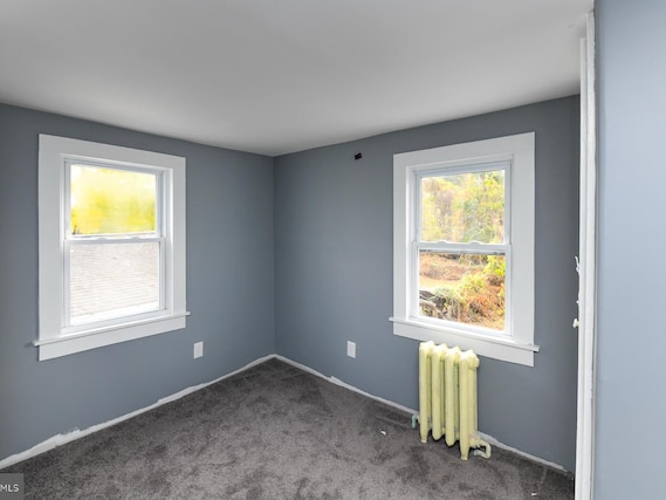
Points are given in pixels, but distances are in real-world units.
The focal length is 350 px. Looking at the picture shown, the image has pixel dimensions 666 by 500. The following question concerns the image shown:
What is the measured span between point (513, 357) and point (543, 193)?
102cm

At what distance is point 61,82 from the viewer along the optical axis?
5.71 ft

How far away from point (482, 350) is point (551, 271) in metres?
0.66

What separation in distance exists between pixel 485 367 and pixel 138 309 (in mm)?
2605

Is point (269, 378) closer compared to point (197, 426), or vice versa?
point (197, 426)

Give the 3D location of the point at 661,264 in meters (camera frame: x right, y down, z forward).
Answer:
(0.99, 0.04, 1.11)

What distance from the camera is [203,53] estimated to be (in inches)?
58.3

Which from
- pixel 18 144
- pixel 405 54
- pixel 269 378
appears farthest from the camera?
pixel 269 378

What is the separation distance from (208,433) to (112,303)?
1.20 meters

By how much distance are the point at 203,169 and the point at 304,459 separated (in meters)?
2.39

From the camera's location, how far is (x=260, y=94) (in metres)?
1.95

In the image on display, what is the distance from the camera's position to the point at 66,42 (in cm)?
137

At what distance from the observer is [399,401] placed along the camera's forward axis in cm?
281

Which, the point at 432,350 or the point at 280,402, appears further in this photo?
the point at 280,402

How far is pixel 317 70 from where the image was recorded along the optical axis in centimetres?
169

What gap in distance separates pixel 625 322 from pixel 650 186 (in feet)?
1.39

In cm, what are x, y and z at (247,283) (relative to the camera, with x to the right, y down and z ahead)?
(-86, 34, 351)

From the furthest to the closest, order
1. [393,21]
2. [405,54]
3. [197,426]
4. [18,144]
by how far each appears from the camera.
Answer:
[197,426]
[18,144]
[405,54]
[393,21]

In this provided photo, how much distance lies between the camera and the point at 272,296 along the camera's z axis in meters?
3.77

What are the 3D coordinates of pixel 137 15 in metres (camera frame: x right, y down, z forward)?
(-0.69, -0.82, 1.21)

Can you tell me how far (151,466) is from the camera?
207 centimetres

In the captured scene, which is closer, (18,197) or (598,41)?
(598,41)

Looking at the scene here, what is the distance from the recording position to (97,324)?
2473mm
